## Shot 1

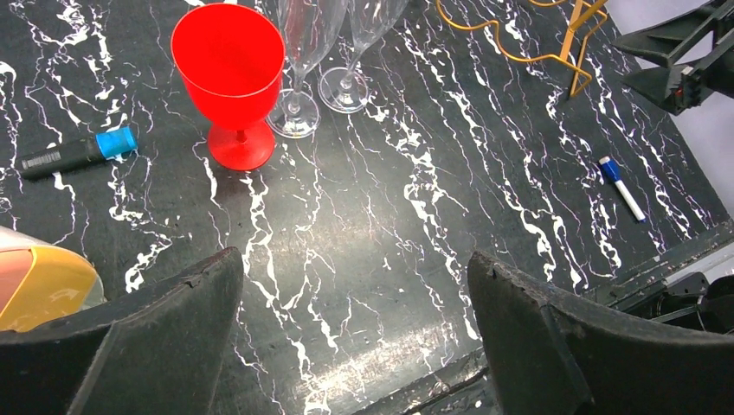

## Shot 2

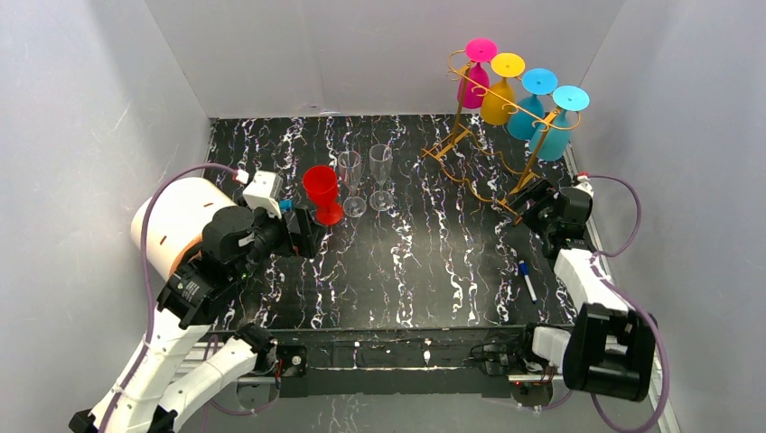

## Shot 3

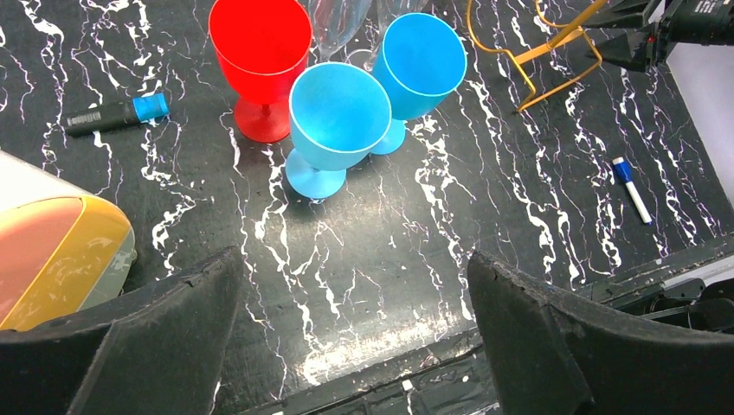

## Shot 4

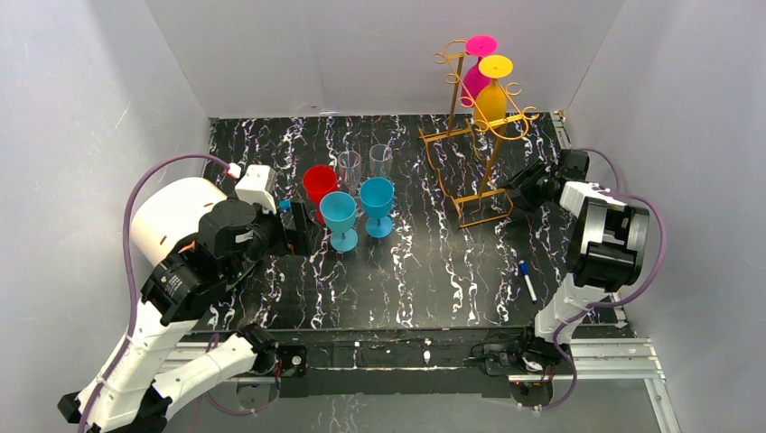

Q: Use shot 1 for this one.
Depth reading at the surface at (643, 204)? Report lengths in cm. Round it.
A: Somewhere near 57 cm.
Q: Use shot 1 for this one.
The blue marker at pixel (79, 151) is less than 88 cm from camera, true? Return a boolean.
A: true
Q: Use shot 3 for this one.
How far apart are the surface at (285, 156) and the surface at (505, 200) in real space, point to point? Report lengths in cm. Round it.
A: About 30 cm apart.
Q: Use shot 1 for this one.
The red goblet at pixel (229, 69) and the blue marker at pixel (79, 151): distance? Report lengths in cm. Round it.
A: My estimate is 18 cm.
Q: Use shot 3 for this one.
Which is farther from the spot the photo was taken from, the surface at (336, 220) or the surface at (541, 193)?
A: The surface at (541, 193) is deeper.
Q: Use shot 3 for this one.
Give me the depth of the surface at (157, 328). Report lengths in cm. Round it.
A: Estimated at 9 cm.
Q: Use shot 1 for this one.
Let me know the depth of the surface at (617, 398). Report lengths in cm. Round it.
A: Depth: 6 cm.
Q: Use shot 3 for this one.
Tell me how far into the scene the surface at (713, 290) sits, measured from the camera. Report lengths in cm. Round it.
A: Close to 46 cm.
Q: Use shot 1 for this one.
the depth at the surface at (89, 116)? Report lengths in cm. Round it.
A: It's 40 cm away.
